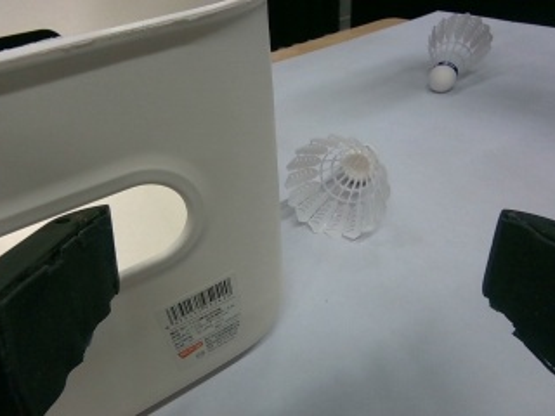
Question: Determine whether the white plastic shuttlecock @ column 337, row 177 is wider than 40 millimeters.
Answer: Yes

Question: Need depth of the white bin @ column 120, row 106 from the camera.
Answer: 85 millimeters

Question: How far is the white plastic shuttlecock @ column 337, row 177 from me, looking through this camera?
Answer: 272 millimeters

